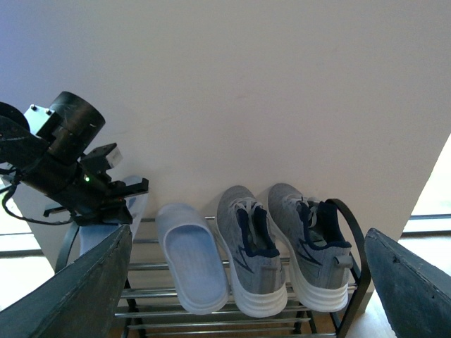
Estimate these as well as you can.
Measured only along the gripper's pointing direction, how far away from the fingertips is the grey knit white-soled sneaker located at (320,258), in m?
Around 0.201 m to go.
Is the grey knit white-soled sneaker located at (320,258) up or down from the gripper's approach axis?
It's down.
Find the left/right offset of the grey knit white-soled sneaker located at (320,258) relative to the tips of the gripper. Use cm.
Maybe 12.3 cm to the right.
